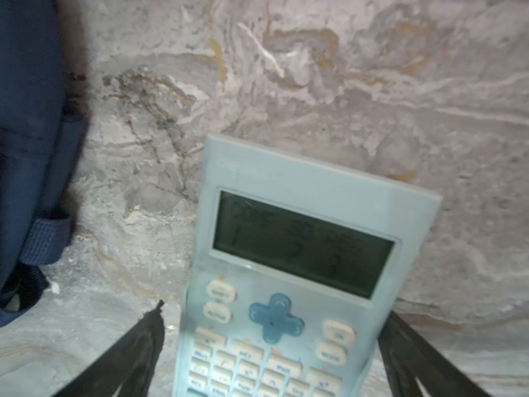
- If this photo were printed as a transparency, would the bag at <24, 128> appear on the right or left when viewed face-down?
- Right
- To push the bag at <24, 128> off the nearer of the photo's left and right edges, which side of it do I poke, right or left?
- Right
